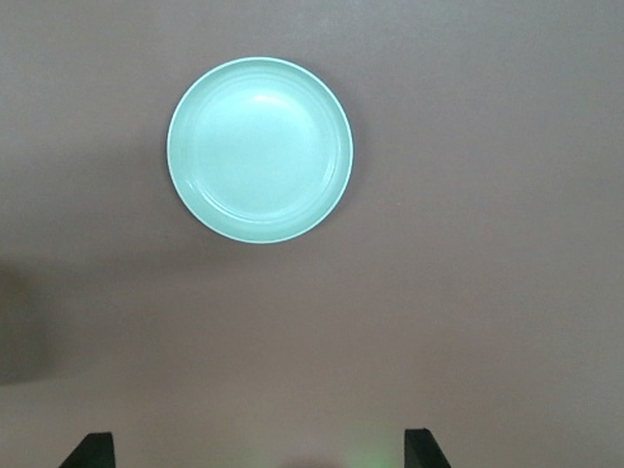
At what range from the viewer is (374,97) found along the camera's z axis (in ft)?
1.768

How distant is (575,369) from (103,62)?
2.300ft

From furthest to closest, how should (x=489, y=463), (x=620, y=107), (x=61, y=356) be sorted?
(x=489, y=463) > (x=61, y=356) > (x=620, y=107)

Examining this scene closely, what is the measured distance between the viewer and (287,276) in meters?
0.597

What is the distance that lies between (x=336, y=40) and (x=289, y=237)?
215mm

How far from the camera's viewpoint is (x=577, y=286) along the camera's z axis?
63.0 cm

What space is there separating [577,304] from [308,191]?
1.261 feet

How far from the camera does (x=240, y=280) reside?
0.595 m

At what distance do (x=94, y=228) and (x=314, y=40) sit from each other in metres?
0.324

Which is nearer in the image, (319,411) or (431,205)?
(431,205)

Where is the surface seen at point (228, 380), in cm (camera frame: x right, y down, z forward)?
(-11.1, 19.5, 63.8)

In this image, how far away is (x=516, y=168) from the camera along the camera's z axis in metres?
0.576

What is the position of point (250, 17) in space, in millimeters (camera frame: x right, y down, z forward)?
(-63, -221, 506)

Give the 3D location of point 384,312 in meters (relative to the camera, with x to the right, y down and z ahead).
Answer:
(0.091, 0.100, 0.622)

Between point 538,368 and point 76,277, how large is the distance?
0.612 metres

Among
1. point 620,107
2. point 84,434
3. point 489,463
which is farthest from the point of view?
point 489,463

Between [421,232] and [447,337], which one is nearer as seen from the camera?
[421,232]

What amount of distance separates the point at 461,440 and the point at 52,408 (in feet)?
1.875

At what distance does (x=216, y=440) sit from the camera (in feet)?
2.189

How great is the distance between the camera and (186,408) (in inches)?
25.47

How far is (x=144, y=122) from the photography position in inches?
20.82

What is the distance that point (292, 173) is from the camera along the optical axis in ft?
1.800
